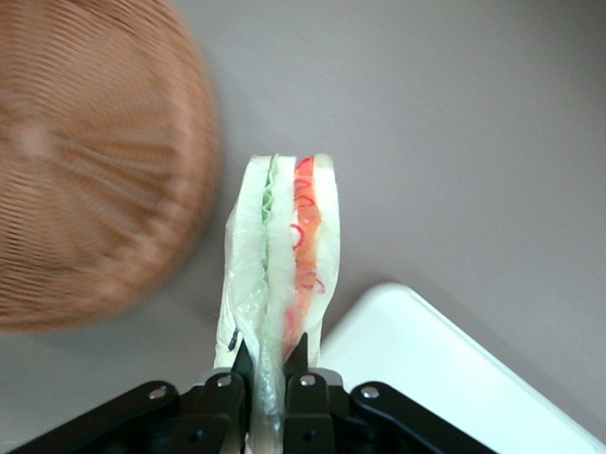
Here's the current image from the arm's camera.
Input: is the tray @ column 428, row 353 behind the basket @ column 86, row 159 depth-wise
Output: Yes
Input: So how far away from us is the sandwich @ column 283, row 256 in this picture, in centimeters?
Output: About 13.8 centimeters
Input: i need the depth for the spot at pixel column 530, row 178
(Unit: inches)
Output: About 13.5 inches
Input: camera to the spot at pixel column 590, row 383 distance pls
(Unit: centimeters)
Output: About 38.2 centimeters
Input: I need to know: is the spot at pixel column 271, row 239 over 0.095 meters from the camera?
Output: Yes
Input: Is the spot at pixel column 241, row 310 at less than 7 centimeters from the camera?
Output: No
